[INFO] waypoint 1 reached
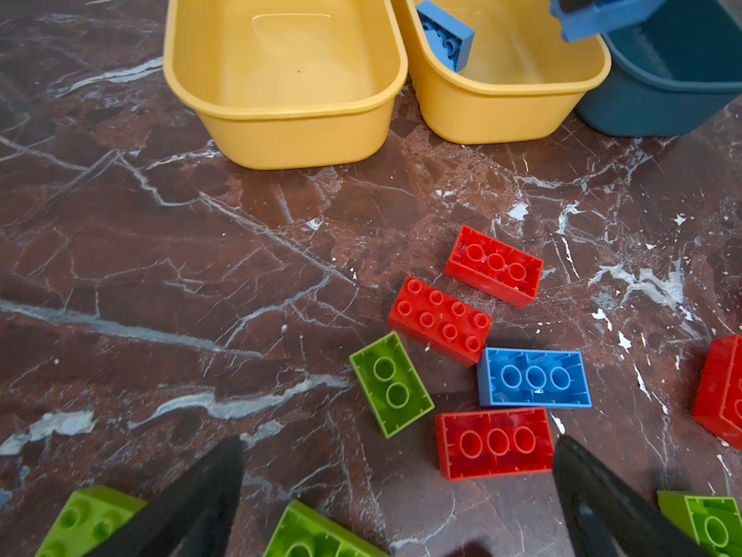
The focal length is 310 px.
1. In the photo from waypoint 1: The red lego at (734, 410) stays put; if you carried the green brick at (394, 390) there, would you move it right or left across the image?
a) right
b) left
a
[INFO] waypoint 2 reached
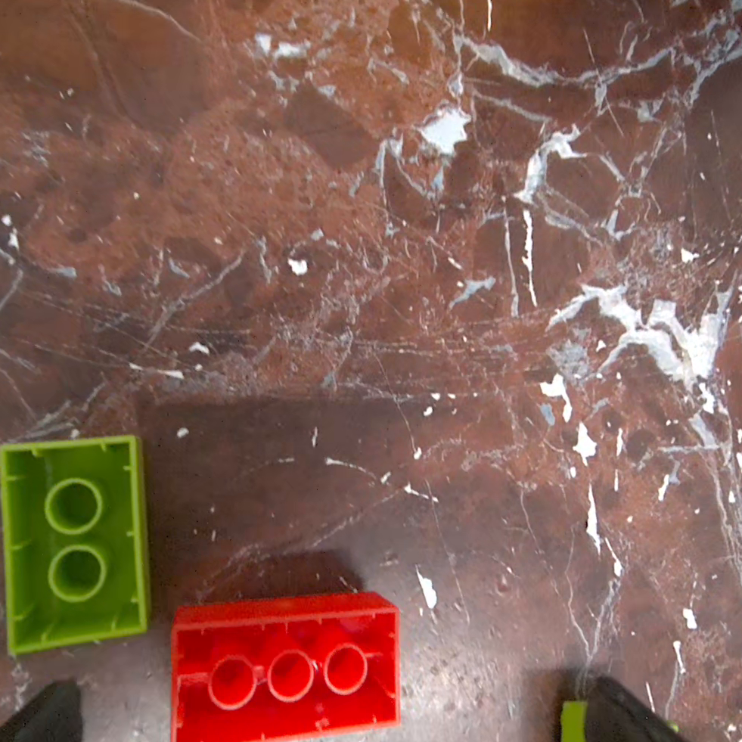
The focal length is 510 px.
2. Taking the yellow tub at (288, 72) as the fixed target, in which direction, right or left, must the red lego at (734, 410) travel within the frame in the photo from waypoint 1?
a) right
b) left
b
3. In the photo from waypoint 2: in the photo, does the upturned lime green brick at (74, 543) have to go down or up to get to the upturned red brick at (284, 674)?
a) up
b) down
b
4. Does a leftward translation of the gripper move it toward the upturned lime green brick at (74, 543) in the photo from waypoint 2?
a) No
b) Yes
b
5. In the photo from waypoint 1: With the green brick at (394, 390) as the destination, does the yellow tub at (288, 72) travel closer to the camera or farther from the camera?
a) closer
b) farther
a
